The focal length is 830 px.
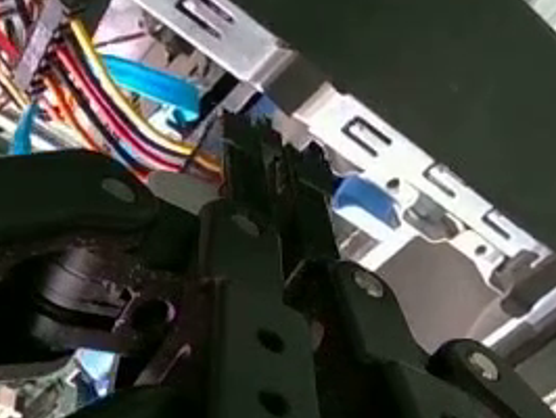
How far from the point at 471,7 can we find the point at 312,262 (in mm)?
65

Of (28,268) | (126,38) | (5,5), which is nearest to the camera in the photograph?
(28,268)

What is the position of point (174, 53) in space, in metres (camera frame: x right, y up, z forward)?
(-0.039, 0.059, 0.313)

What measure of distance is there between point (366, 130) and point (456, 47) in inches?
1.05

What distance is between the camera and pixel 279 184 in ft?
0.502

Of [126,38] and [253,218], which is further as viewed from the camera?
[126,38]

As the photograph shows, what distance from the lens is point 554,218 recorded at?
0.205m

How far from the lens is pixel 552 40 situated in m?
0.176

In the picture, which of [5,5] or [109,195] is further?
[5,5]

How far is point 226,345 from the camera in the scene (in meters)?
0.087

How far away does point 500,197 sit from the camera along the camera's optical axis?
0.199 metres

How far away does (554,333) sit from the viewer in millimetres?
232

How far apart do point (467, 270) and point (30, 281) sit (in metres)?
0.191

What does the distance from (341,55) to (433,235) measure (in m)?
0.072

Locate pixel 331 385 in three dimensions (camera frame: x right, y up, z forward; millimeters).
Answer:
(7, -24, 114)

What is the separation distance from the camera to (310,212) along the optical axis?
0.149m

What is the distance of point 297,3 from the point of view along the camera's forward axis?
16.2 centimetres

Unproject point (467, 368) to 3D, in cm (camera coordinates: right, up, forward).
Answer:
(2.7, -2.3, 12.1)

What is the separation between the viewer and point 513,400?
117mm

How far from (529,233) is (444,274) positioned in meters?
0.080

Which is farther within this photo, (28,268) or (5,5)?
(5,5)

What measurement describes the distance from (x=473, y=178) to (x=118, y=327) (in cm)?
10.9

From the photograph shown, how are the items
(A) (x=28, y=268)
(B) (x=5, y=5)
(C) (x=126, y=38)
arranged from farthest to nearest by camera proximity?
(C) (x=126, y=38), (B) (x=5, y=5), (A) (x=28, y=268)
